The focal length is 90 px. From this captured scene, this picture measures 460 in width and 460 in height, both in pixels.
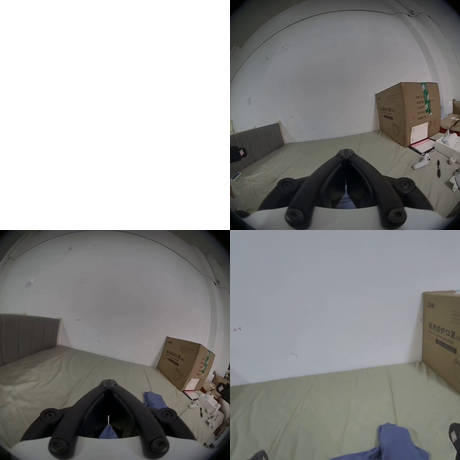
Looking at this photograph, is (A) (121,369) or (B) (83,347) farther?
(B) (83,347)

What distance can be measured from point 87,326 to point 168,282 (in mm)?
1476

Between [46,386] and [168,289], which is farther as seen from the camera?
[168,289]

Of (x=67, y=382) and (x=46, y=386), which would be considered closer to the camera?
(x=46, y=386)

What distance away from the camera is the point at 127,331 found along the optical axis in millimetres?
1077

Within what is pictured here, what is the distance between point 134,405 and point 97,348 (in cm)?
106.1

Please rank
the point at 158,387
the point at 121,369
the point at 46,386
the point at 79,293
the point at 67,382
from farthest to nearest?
the point at 79,293 > the point at 121,369 > the point at 158,387 > the point at 67,382 > the point at 46,386

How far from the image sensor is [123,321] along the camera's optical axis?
105.2cm

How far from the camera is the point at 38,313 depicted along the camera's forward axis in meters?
0.925

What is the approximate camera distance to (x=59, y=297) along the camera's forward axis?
92.1 centimetres

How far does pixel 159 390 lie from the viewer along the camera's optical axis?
0.576 m

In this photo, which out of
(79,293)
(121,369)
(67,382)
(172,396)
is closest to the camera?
(67,382)

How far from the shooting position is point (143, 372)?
908 mm

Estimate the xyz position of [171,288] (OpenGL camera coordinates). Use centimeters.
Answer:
(93.2, 88.9, -98.2)

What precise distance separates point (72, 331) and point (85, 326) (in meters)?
0.190

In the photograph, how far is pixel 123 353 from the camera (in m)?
1.123

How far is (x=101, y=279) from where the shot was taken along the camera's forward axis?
0.921 metres

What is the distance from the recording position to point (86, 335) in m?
1.051

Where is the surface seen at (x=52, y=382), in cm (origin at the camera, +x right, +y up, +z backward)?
(-34.9, -21.5, -36.3)

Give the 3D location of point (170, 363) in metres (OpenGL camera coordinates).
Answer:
(0.705, -0.234, -0.914)

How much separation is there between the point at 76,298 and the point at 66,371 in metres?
0.941

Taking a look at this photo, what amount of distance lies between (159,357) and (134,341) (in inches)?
19.10

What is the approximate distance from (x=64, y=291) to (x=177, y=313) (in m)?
1.749
